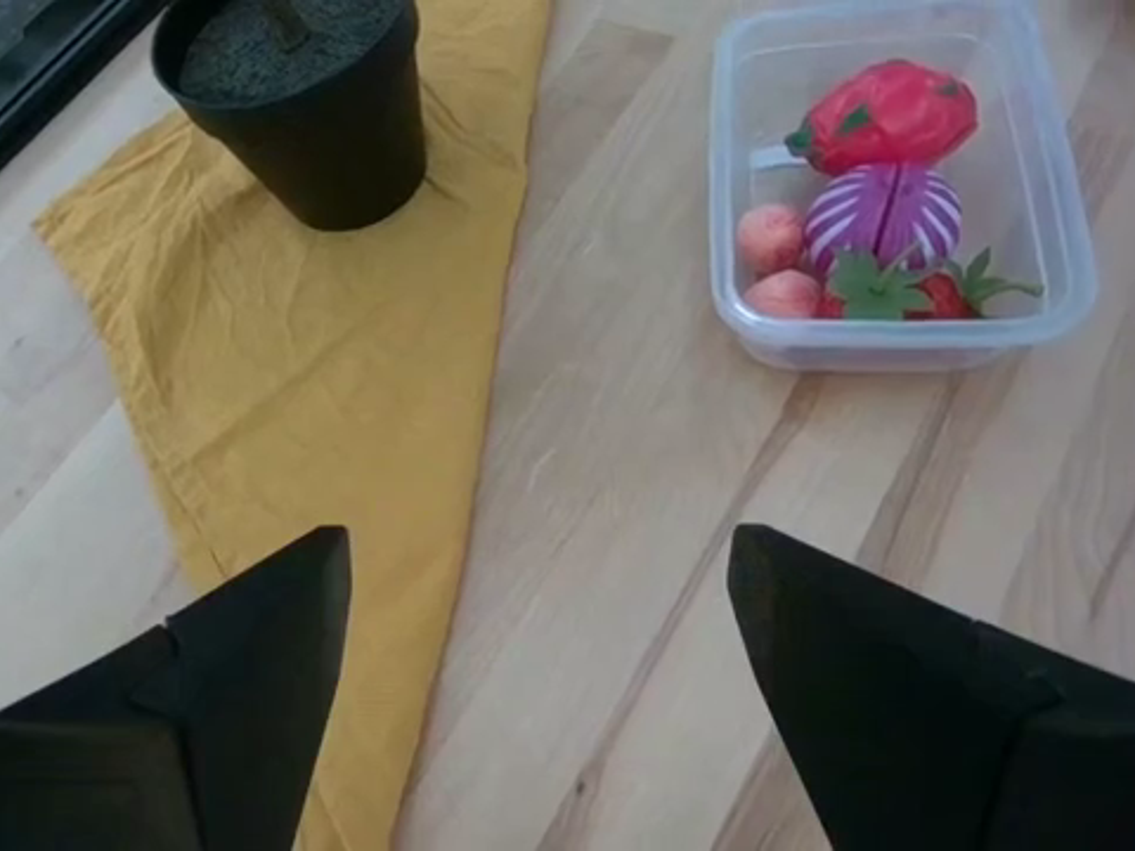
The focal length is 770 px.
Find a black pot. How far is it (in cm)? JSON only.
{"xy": [325, 140], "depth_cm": 33.0}
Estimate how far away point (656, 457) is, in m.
0.305
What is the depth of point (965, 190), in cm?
32.4
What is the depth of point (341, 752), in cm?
26.4
